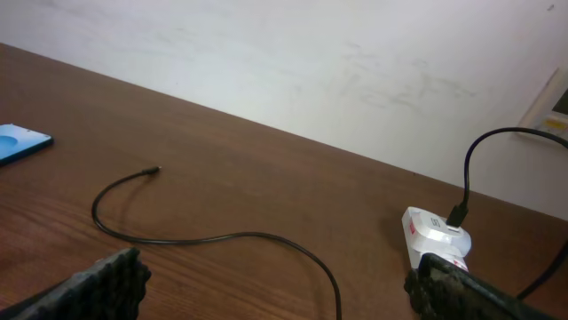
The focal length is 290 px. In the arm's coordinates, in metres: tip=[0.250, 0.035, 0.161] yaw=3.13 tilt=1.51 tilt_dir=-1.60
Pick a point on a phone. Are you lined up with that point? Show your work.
Phone: pixel (22, 141)
Spot straight below the gripper: below the image
Gap right in the image ≈ -0.316 m
Gap up in the image ≈ 0.272 m
Image right, in the arm's axes = (cos(yaw), sin(yaw)) = (cos(3.13), sin(3.13)) = (-1.000, 0.012)
Image up, in the arm's axes = (-sin(yaw), cos(yaw)) = (-0.012, -1.000)
Move = gap right × image right + gap up × image up = -0.316 × (-1.000, 0.012) + 0.272 × (-0.012, -1.000) = (0.313, -0.276) m
Target = tip + move = (0.250, 0.035) + (0.313, -0.276) = (0.563, -0.241) m
Length of the move = √(0.313² + (-0.276)²) = 0.417 m
Lined up (within 0.02 m)? 0.417 ≥ 0.02, so no
